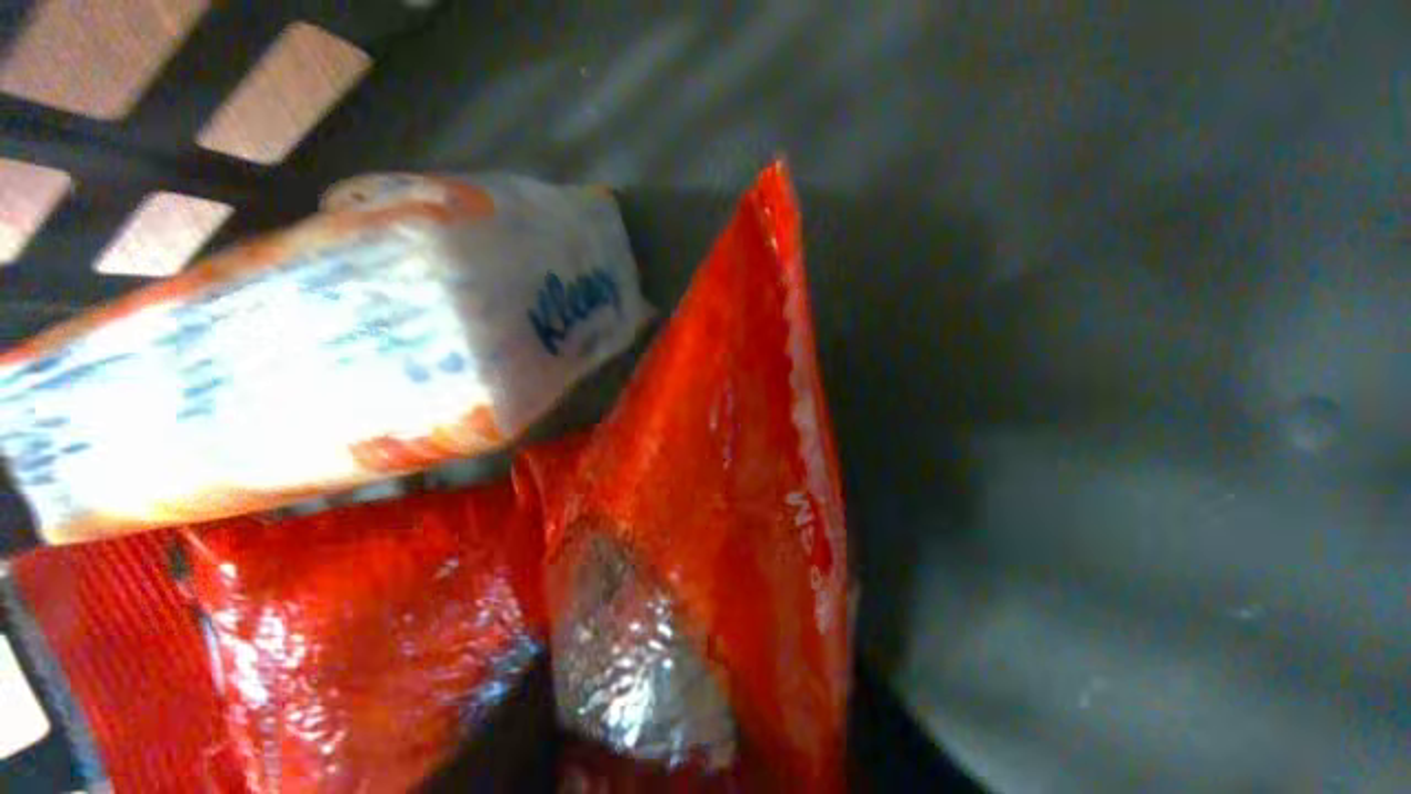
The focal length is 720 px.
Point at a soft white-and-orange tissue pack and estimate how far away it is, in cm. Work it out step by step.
Pixel: (311, 384)
Edges: (276, 231), (361, 485)
Span in pixels = √((361 − 276)² + (485 − 231)²) = 268 px
Real span ≈ 2.8 cm
Distance from the camera = focal length × real span ÷ span in pixels = 720 × 2.8 ÷ 268 = 7.5 cm
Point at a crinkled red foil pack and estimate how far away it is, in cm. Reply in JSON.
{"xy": [706, 486], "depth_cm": 6.5}
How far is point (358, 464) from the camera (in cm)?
7.5
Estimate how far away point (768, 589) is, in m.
0.065
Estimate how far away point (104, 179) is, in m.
0.099
